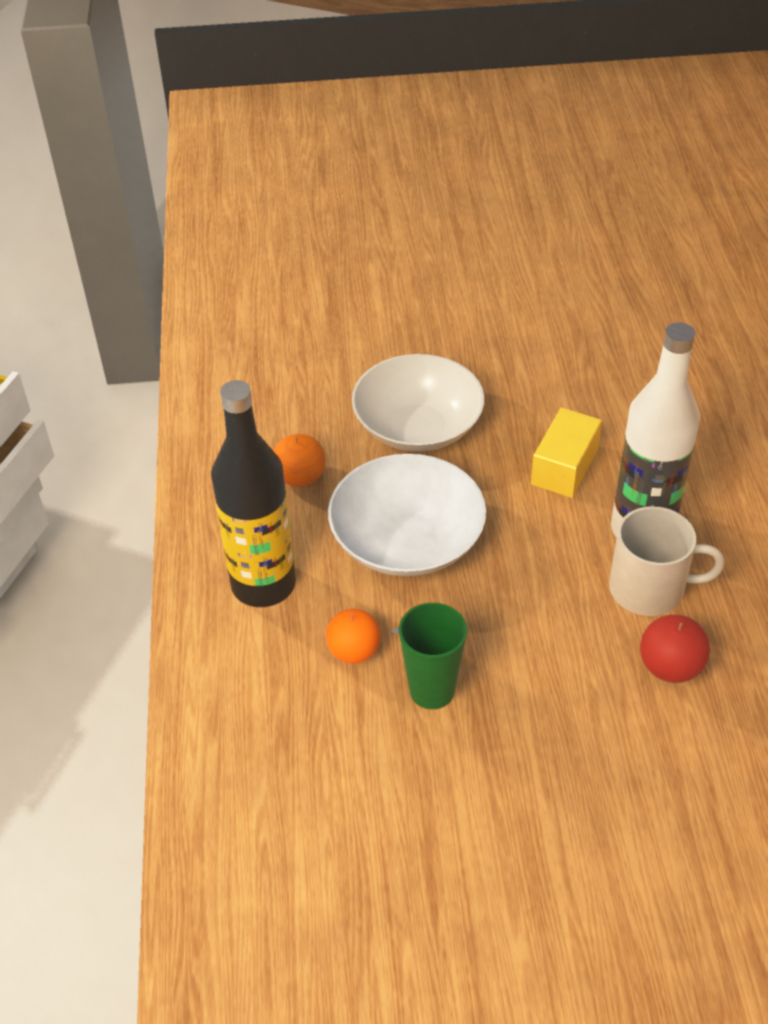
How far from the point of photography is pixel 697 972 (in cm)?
118.8

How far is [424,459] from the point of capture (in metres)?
1.56

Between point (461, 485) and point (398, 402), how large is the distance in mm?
196

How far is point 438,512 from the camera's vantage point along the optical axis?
1.56 metres

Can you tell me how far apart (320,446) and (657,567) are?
1.442 feet

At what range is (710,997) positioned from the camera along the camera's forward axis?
1.17 m

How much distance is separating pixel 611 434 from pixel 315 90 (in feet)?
3.08

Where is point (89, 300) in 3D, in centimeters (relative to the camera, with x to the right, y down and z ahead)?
(-62.1, -44.6, 273.6)

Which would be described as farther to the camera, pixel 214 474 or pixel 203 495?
pixel 203 495

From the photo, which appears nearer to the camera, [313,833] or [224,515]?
[313,833]

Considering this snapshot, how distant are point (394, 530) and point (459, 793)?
0.36 metres

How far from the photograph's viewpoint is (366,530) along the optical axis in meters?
1.55

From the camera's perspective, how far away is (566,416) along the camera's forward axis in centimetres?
160.1

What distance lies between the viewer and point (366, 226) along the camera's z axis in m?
1.96

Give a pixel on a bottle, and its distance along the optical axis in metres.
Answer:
(252, 506), 1.353 metres

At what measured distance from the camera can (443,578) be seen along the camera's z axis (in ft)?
4.93

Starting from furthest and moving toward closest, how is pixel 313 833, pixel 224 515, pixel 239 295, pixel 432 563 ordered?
1. pixel 239 295
2. pixel 432 563
3. pixel 224 515
4. pixel 313 833

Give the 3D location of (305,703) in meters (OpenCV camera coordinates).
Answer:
(-0.084, 0.205, 1.392)
